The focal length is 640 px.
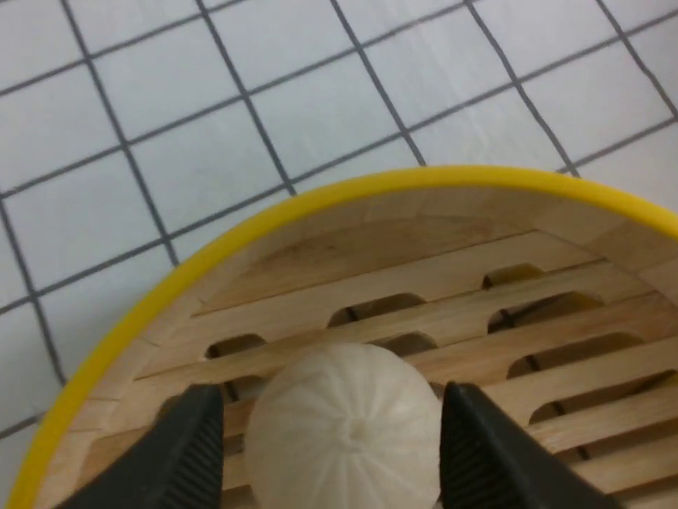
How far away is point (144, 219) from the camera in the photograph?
0.230 meters

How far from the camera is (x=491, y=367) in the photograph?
0.189 metres

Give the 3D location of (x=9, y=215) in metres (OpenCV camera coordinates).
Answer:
(-0.119, -0.014, 0.226)

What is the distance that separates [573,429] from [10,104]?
0.227m

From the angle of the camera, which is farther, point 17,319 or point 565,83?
point 565,83

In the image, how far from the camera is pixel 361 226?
0.187m

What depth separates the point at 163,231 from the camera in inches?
9.04

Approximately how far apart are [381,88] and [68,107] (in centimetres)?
12.2

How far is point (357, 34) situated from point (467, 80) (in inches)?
1.90

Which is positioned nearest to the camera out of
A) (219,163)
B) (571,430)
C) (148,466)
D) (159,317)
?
(148,466)

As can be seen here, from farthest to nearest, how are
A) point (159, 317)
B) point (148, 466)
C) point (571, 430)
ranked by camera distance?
1. point (571, 430)
2. point (159, 317)
3. point (148, 466)

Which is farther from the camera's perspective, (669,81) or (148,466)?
(669,81)

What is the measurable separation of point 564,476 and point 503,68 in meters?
0.211

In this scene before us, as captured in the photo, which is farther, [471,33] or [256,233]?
[471,33]

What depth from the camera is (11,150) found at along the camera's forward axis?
234mm

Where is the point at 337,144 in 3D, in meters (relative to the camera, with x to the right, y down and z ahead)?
(0.000, -0.043, 0.248)

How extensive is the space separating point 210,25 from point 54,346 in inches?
5.52

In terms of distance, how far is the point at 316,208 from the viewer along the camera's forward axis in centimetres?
17.0

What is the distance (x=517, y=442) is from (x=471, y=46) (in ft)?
0.683

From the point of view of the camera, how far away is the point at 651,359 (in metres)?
0.193

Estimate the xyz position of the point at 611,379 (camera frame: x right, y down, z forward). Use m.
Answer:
(0.080, 0.037, 0.193)

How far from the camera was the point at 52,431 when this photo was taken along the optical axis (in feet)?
0.487

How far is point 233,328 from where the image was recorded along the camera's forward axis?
0.181 metres
